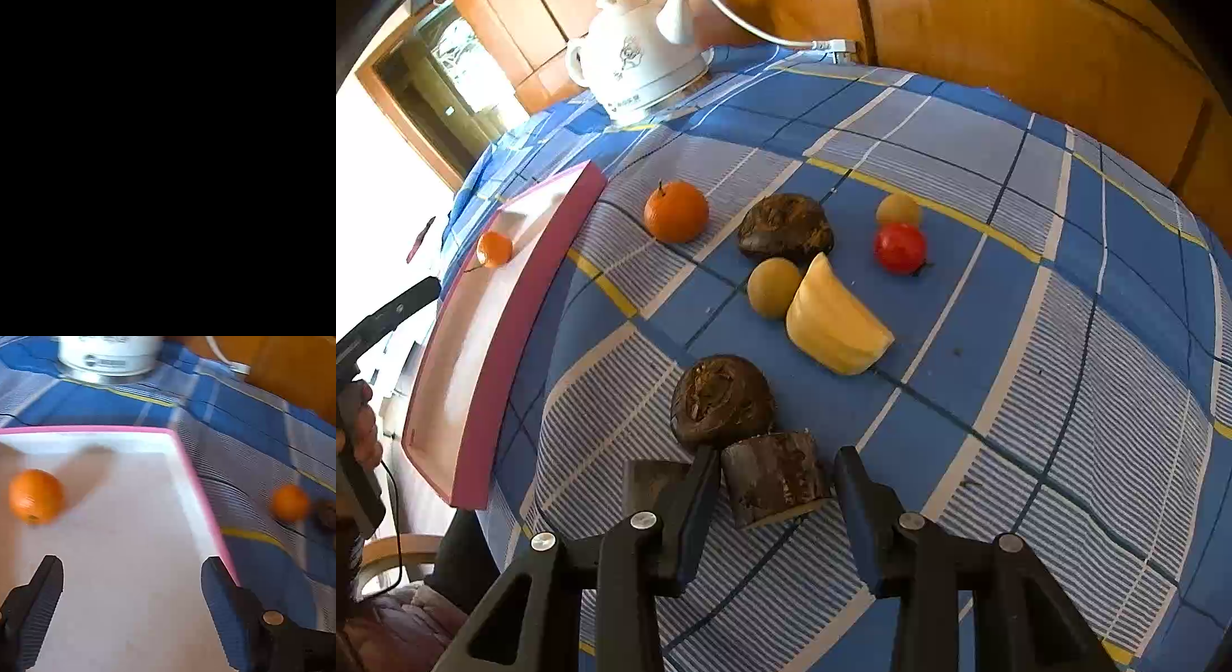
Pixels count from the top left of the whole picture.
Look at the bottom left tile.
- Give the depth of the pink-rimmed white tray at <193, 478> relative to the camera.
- Looks like 23.3 centimetres.
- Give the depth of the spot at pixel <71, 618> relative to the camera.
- Looks like 16.5 centimetres.
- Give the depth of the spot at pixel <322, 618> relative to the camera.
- Looks like 19.5 centimetres.
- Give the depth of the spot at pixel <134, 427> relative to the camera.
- Looks like 25.7 centimetres.
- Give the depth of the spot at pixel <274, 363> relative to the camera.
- Looks like 47.5 centimetres.
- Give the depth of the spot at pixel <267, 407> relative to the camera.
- Looks like 43.9 centimetres.
